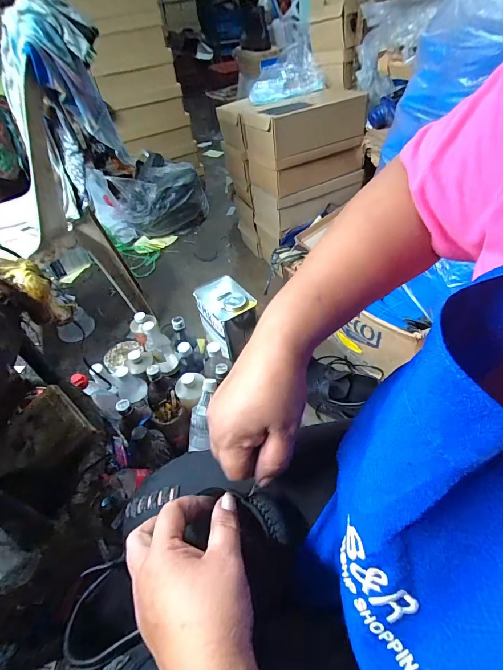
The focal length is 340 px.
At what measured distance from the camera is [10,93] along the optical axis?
67.9 cm

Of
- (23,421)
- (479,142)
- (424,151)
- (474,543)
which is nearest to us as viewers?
(474,543)

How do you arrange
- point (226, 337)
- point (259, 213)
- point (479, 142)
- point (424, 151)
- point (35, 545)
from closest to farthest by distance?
point (479, 142) → point (424, 151) → point (35, 545) → point (226, 337) → point (259, 213)

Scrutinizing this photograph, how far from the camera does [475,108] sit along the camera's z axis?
0.212 meters

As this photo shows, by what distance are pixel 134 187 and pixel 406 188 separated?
1.342 m

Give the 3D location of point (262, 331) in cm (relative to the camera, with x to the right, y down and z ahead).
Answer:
(0.9, -0.3, 27.1)

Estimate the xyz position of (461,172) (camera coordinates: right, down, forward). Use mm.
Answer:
(136, -105, 217)

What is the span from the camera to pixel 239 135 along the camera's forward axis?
102.6cm

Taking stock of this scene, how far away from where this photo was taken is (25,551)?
0.389 m

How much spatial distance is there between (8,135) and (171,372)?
4.064ft

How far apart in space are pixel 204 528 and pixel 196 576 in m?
0.077

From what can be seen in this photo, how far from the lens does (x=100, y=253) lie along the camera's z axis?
0.896 meters

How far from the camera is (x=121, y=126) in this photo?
4.847 feet

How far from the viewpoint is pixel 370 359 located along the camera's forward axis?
2.769 feet

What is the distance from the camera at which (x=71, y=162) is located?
0.767 m

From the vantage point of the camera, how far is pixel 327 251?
27.3cm

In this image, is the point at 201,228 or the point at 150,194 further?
the point at 201,228

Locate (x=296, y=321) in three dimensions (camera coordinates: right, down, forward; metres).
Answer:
(0.034, -0.010, 0.255)

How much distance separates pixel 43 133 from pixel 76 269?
0.747m

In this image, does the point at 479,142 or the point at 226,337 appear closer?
the point at 479,142

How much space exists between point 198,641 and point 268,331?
192mm

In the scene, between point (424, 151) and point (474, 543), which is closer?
point (474, 543)

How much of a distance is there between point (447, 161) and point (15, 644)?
0.860 meters
